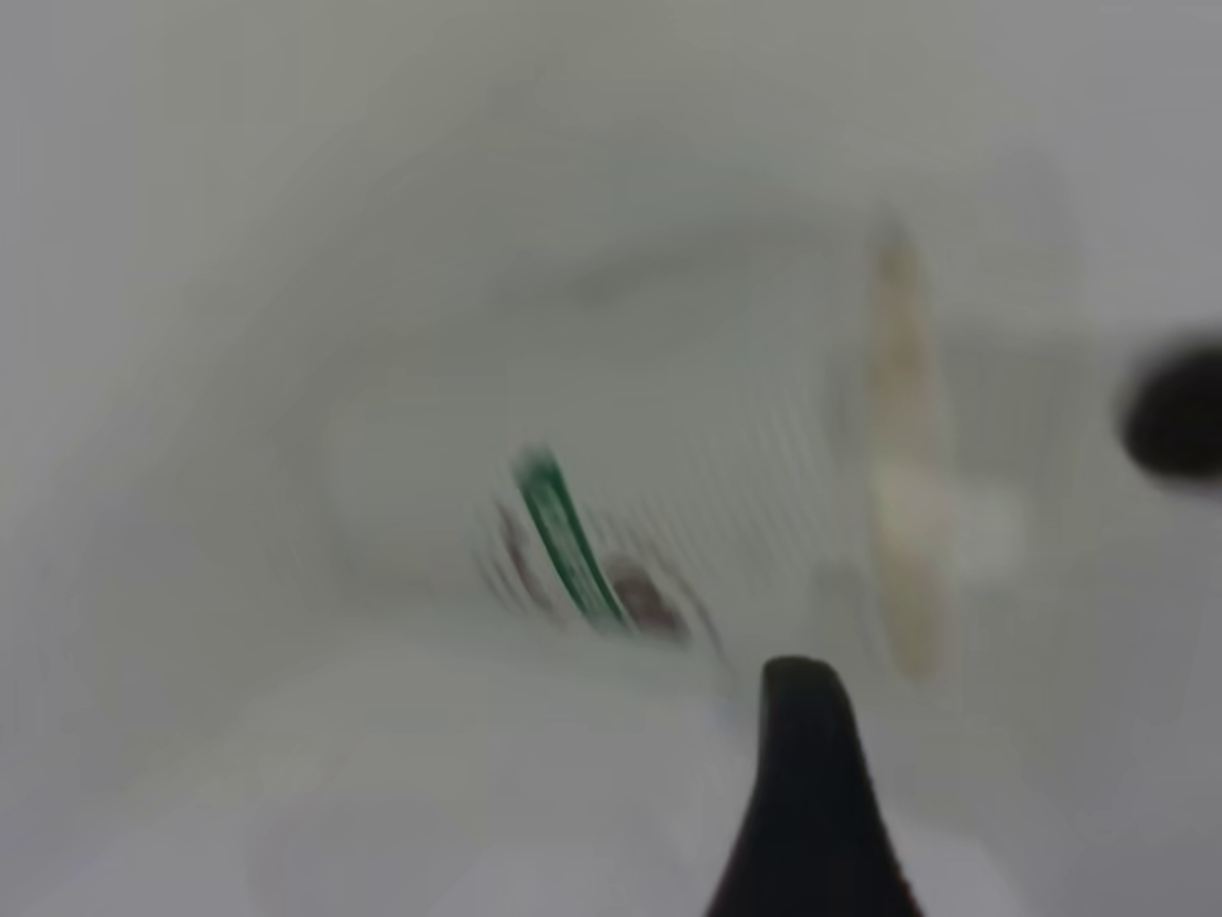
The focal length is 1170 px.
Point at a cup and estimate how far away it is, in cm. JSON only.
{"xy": [686, 497], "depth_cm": 29.9}
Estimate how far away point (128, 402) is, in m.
0.35
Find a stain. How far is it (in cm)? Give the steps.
Position in the image: (1175, 409)
Endpoints: (1169, 346), (1169, 482)
Size in pixels = 482 - 346 = 136 px
True size ~ 3.0 cm
Depth = focal length * true size / size in pixels = 1170 * 3.0 / 136 = 25.8 cm
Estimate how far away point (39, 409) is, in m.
0.36
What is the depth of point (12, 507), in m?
0.36
